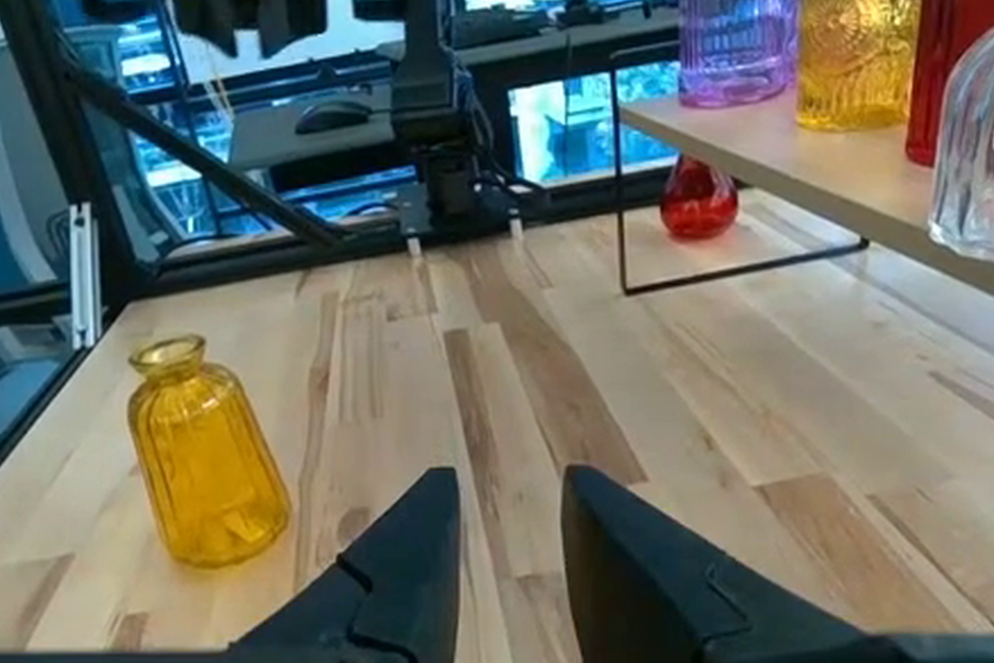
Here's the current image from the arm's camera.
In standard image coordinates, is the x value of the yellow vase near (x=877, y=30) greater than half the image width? yes
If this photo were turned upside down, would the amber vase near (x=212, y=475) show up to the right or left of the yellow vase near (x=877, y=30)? right
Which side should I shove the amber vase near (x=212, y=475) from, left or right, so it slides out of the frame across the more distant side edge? left
